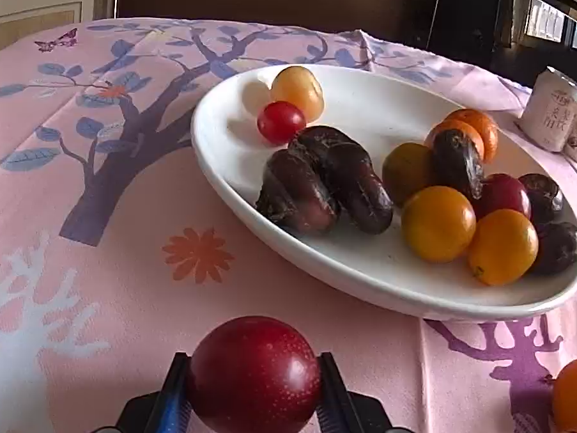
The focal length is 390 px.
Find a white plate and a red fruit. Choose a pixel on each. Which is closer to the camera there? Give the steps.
White plate: at (379, 110), depth ≈ 29.7 cm
Red fruit: at (255, 376), depth ≈ 9.6 cm
Depths: 9.6 < 29.7
Closer: red fruit
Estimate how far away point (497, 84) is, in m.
0.467
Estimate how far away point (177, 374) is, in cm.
10.8
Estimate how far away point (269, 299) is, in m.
0.170
